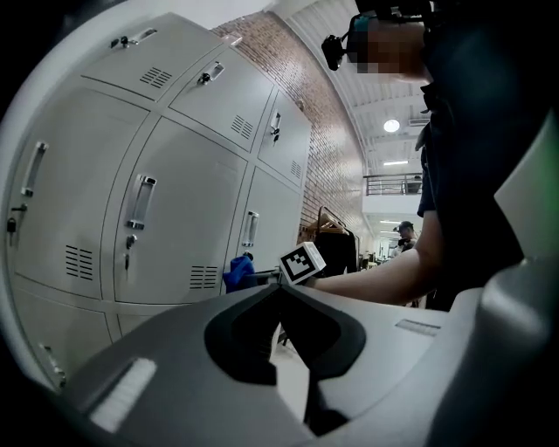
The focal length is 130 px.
Q: Where along the depth axis is the cloth @ <238, 271>, counting from the camera (m)? Roughly is fine.
A: Roughly 0.29m
Q: Which has the larger depth value, the surface at <285, 230> or the surface at <285, 261>?
A: The surface at <285, 230>
Q: Find the distance between the surface at <336, 161> and the camera. Measure in m. Roughly is fine.
A: Roughly 2.26m
Q: The cloth @ <238, 271> and the surface at <285, 230>: distance (m)? Roughly is fine.
A: Roughly 0.27m
